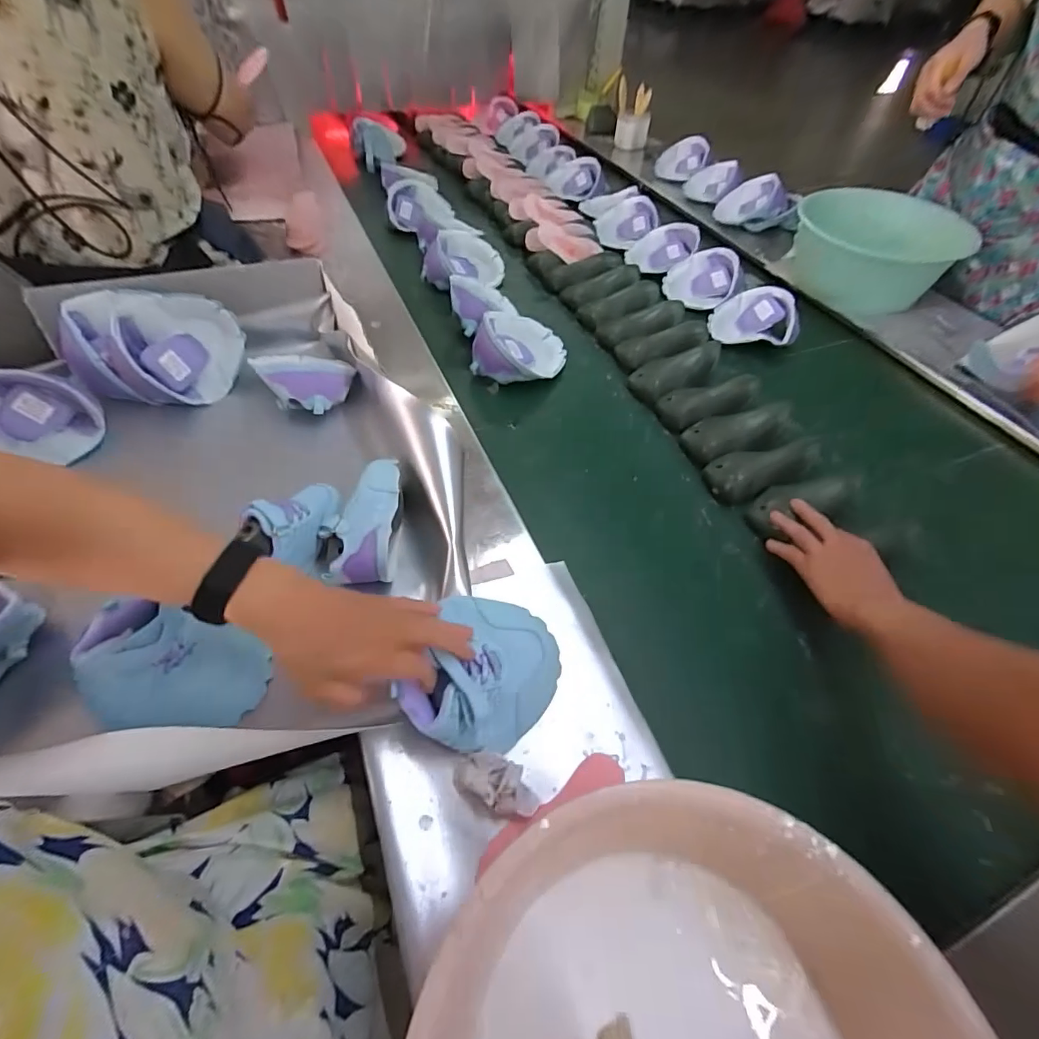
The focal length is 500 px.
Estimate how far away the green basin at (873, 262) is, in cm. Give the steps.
Endpoints: (791, 250), (979, 250)
True span: about 38.9 cm
Span in the image = 979 - 791 = 188 px
Distance = focal length * true span / span in the image = 500 * 38.9 / 188 = 103.5 cm
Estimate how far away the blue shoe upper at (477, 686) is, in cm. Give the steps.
Endpoints: (520, 606), (443, 746)
True span: about 15.0 cm
Span in the image = sqrt((520 - 443)^2 + (746 - 606)^2) = 160 px
Distance = focal length * true span / span in the image = 500 * 15.0 / 160 = 46.9 cm
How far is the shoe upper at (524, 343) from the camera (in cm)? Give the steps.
Endpoints: (471, 351), (566, 351)
True span: about 16.0 cm
Span in the image = 566 - 471 = 95 px
Distance = focal length * true span / span in the image = 500 * 16.0 / 95 = 84.2 cm
